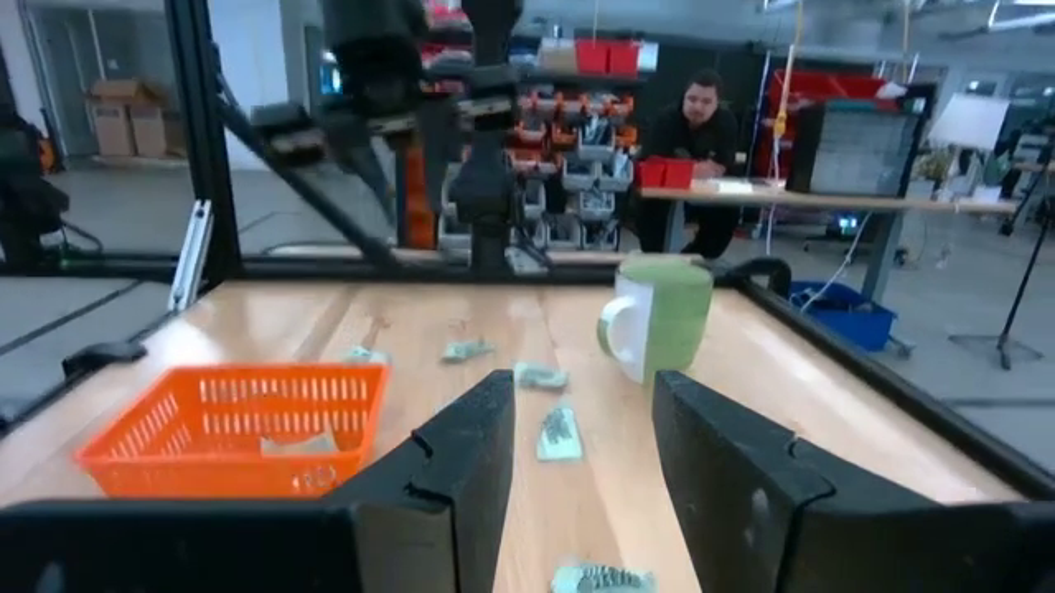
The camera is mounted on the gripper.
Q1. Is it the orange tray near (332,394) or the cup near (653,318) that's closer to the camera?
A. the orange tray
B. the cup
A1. A. the orange tray

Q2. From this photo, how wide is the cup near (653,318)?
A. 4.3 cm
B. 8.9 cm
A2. B. 8.9 cm

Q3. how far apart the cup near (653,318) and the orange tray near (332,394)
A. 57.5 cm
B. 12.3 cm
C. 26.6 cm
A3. C. 26.6 cm

